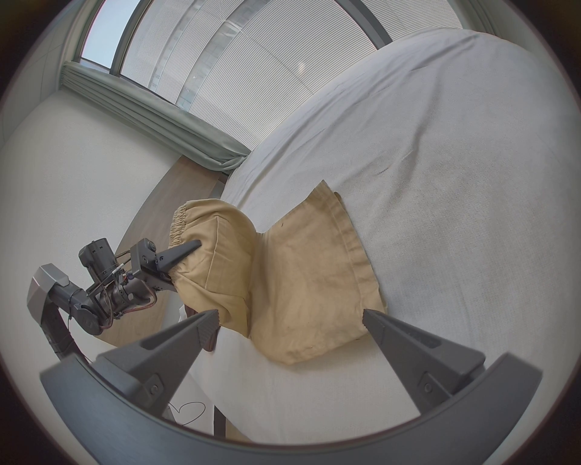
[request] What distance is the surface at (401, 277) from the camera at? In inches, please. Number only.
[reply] 5.7
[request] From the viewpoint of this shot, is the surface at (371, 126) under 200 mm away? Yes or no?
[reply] No.
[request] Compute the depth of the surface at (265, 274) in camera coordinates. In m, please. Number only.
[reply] 0.305
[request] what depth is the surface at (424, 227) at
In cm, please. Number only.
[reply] 14.4
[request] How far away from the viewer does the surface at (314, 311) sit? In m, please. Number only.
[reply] 0.198
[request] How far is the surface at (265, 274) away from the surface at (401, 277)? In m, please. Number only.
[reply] 0.236
